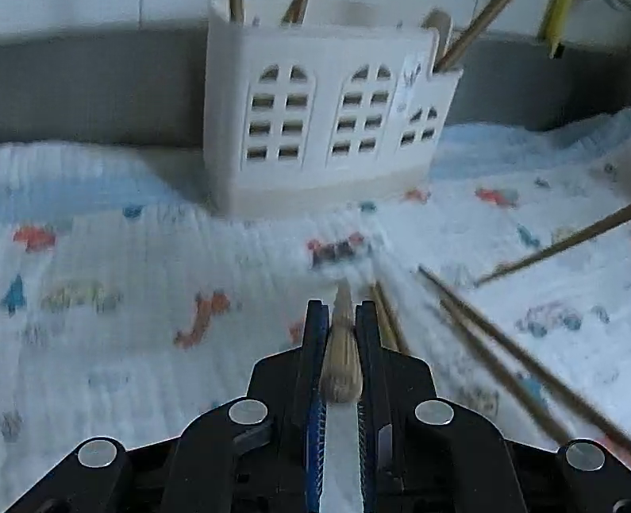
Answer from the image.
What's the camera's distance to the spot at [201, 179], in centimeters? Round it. About 37 cm from the camera.
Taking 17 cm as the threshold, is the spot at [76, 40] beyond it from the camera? Yes
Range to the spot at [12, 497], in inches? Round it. 7 in from the camera.
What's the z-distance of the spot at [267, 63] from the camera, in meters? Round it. Roughly 0.27 m from the viewpoint.
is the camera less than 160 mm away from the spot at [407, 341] No
